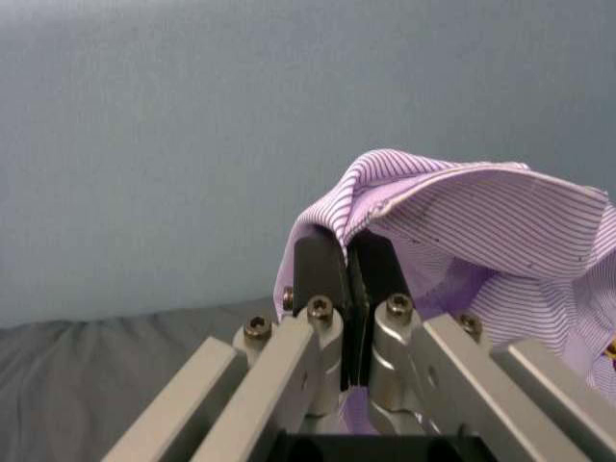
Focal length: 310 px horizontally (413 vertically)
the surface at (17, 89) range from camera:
15.4 inches
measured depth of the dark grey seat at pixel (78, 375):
17.2 inches
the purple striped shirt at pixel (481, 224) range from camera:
5.2 inches
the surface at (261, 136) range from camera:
17.4 inches
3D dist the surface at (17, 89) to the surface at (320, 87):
15.0 inches
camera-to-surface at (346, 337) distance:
3.9 inches
